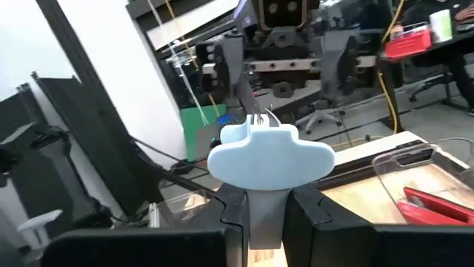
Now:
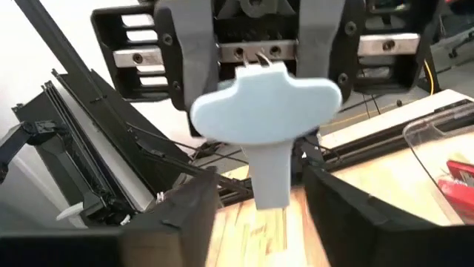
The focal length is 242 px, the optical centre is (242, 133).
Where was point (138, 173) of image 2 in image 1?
[109, 186]
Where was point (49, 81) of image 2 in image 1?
[27, 84]
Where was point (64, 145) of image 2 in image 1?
[64, 151]
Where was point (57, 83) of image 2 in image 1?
[35, 86]
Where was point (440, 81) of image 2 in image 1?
[401, 121]
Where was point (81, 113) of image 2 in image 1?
[57, 119]
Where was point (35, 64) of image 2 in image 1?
[13, 65]
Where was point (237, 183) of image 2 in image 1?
hidden
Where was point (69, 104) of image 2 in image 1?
[45, 110]
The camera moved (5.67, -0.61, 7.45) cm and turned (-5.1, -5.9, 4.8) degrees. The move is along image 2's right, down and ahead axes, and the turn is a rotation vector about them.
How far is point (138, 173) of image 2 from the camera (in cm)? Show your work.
Match in image 1: (109, 186)
Lens distortion: small
Without the rotation = (109, 186) rotated by (5.1, 5.9, -4.8) degrees = (145, 171)
Shift in x = 145 - 138 = 7 px, too small to triangulate
Depth ≈ 282.1 cm
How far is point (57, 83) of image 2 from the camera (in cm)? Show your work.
Match in image 1: (35, 86)
Lens distortion: small
Without the rotation = (35, 86) rotated by (5.1, 5.9, -4.8) degrees = (68, 83)
Shift in x = 68 - 57 = 11 px
Pixels from centre = 68 - 242 = -174 px
Depth = (focal length × move right - pixels from centre × move ahead) / shift = (242 × 5.67 - (-174) × 7.45) / 11 = (1372.14 - (-1296.3)) / 11 = 2668.44 / 11 = 242.6 cm
